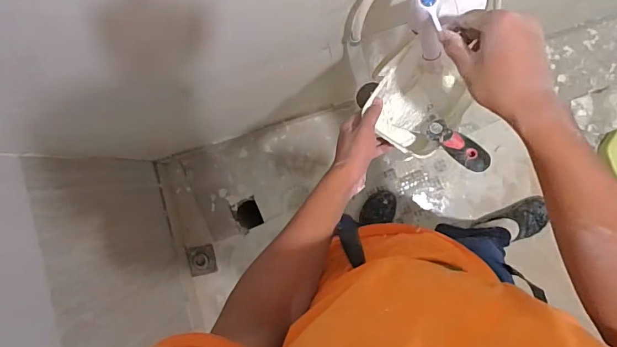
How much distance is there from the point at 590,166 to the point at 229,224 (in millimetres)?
1238

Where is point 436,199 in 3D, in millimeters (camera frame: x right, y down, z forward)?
(436, 89, 1399)

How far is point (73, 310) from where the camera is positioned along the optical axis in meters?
0.887

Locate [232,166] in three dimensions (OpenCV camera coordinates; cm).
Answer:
(-27.0, -2.4, 145.1)

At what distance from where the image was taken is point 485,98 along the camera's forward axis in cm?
41.3

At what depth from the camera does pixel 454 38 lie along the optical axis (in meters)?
0.437

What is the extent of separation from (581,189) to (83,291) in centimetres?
94.3

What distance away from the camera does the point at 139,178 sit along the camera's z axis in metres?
1.357

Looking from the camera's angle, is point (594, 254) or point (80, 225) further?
point (80, 225)

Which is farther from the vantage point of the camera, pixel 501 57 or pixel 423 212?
pixel 423 212

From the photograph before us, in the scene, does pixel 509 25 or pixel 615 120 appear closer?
pixel 509 25

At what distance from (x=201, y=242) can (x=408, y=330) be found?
1.259 metres

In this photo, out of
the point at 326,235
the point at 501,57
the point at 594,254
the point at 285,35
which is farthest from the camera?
the point at 285,35

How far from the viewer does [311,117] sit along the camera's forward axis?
54.75 inches

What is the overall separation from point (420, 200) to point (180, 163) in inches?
33.12

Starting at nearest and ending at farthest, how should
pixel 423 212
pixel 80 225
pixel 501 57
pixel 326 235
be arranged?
pixel 501 57 → pixel 326 235 → pixel 80 225 → pixel 423 212

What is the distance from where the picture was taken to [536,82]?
1.266 ft

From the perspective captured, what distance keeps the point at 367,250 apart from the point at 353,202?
86.7 cm

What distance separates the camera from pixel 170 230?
56.35 inches

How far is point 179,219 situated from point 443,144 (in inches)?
44.27

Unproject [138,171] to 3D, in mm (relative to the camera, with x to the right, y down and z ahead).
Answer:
(-560, -8, 1354)

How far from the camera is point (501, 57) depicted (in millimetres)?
397

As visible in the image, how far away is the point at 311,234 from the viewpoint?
0.519m
